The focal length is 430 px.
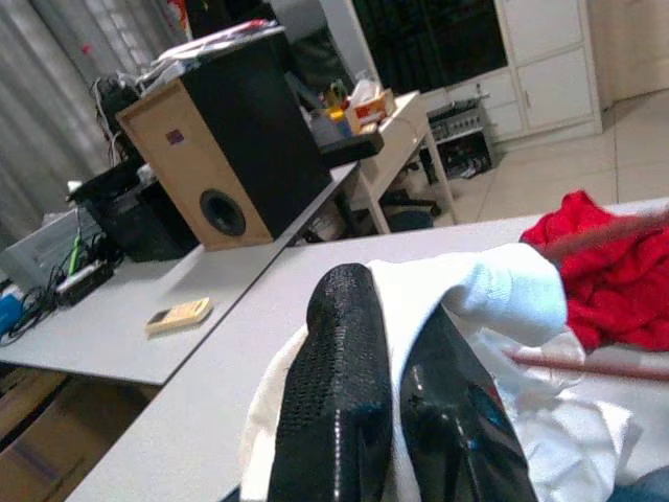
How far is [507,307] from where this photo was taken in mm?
92

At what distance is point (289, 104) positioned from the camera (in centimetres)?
93.3

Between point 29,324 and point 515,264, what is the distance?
125.6 centimetres

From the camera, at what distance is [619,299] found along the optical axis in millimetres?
355

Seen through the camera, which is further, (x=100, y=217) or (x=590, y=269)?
(x=100, y=217)

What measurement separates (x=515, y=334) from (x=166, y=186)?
925 millimetres

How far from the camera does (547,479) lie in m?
0.22

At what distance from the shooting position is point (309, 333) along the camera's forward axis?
7.2cm

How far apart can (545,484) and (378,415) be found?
21.5 cm

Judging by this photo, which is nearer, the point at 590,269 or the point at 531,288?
the point at 531,288

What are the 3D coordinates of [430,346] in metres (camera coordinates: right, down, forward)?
(0.015, 0.015, 0.067)

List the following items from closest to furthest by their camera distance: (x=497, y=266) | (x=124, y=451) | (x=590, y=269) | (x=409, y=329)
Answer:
(x=409, y=329) → (x=497, y=266) → (x=590, y=269) → (x=124, y=451)

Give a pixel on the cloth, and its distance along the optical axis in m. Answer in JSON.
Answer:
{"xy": [492, 299], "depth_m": 0.089}

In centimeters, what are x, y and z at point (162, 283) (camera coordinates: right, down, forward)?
(-37.8, 7.1, 92.4)

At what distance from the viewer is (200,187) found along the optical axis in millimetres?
875

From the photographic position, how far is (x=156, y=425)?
530mm

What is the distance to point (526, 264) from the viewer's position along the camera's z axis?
99 millimetres

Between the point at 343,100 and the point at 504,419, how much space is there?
1.22 meters
